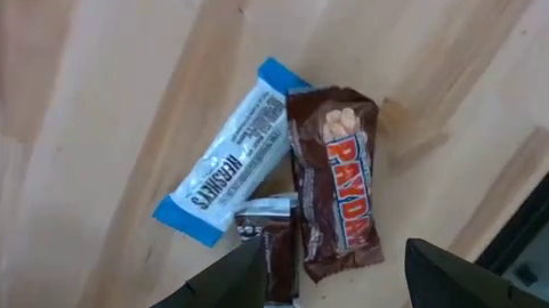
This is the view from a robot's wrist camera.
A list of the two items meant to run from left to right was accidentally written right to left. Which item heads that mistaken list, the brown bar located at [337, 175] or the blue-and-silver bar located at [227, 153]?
The brown bar.
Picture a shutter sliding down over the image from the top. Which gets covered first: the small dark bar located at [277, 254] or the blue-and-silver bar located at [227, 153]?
The blue-and-silver bar.
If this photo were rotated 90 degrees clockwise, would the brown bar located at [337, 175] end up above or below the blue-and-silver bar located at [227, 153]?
Below.
